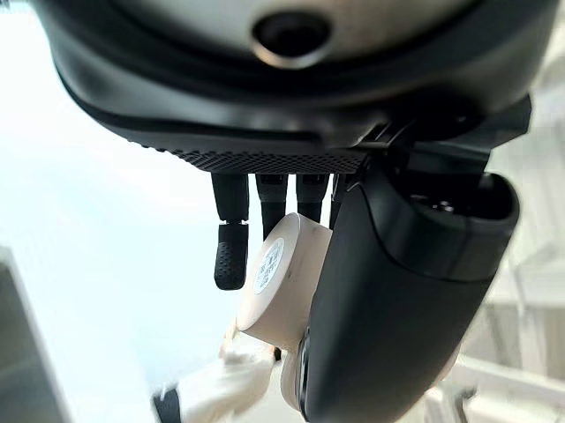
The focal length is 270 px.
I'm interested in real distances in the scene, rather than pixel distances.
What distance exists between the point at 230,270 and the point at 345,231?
0.292 feet

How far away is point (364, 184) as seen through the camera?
65 millimetres

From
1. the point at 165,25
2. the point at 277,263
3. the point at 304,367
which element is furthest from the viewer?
the point at 277,263

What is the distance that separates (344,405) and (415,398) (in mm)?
20

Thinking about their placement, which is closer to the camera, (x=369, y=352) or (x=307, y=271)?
(x=369, y=352)

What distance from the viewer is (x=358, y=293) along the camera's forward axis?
2.49 inches

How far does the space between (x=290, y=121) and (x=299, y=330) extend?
10.2cm

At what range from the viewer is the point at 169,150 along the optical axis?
74 mm

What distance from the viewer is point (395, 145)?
6.1 centimetres

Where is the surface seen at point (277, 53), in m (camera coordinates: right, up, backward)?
(-0.003, 0.030, -0.047)

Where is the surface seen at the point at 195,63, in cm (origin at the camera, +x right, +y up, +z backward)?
(-1.8, 2.8, -4.8)

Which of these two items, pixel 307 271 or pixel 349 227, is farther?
pixel 307 271

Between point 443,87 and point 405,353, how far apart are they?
60mm

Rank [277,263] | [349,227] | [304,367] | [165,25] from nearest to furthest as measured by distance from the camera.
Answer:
1. [165,25]
2. [349,227]
3. [304,367]
4. [277,263]

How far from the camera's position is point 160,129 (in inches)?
2.40

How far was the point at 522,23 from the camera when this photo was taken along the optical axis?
0.04 m

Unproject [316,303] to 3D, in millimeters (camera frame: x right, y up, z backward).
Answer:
(7, -26, -85)

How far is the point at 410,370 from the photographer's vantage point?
0.226 ft

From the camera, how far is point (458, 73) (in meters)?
0.05

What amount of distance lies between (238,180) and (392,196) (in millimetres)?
103

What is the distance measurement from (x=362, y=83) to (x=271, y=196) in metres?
0.12

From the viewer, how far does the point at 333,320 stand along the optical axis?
0.238 feet
